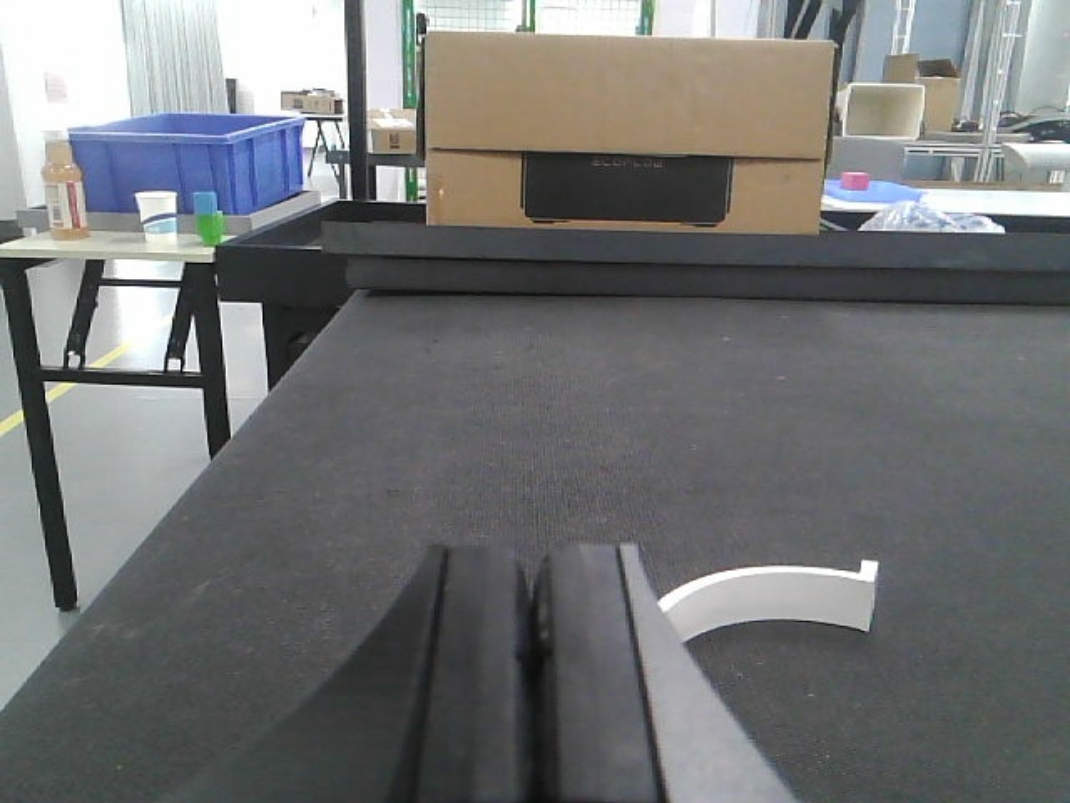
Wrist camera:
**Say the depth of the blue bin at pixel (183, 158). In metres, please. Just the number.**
1.393

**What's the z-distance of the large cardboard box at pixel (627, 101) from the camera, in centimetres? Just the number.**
90.4

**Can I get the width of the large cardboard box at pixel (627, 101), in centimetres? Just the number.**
21.0

